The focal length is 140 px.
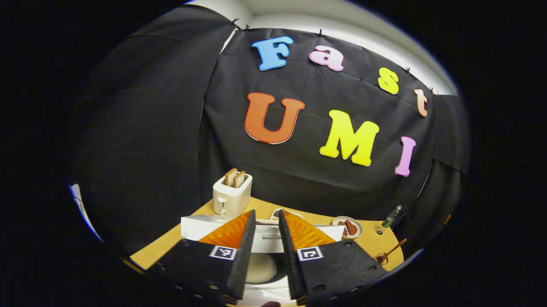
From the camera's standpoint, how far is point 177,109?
540 millimetres

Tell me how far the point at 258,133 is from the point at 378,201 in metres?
0.946

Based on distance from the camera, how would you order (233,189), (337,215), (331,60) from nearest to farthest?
(233,189)
(331,60)
(337,215)

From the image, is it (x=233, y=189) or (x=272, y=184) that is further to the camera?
(x=272, y=184)

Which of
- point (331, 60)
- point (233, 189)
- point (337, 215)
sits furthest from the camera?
point (337, 215)

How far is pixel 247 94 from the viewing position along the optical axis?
2.304ft

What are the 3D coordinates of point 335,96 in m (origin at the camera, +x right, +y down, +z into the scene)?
(0.353, -0.381, 0.650)

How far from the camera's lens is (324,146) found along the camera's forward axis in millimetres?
715

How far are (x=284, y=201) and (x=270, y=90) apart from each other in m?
0.740

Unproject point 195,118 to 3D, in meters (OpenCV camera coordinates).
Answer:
(-0.445, -0.235, 0.661)

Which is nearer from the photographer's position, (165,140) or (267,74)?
(165,140)

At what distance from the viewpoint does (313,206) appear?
0.760 meters

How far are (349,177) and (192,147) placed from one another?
3.112 feet

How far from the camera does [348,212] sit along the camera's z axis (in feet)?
2.427

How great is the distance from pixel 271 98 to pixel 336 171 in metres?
0.596

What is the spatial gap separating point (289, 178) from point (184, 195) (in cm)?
68.1

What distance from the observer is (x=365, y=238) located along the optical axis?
443 millimetres

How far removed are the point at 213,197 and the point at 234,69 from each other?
81.7 centimetres

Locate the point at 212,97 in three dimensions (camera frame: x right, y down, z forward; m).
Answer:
(-0.373, -0.399, 0.708)

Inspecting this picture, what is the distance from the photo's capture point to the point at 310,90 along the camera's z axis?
66.3 cm

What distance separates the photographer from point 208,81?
633 mm

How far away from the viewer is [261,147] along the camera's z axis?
75.0 cm
